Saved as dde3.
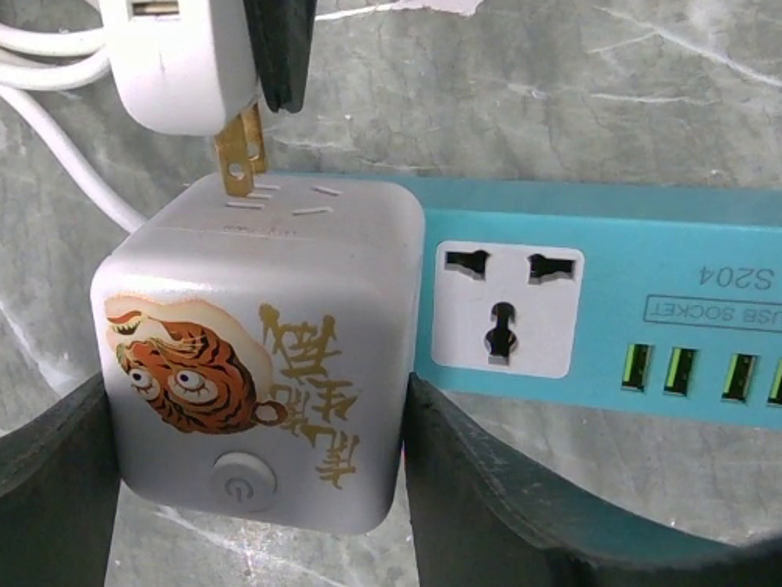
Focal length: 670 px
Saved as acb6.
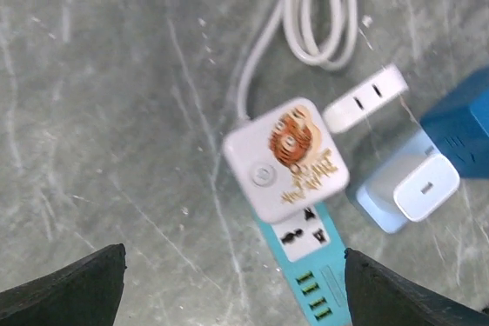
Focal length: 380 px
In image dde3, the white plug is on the left.
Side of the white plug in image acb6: right.
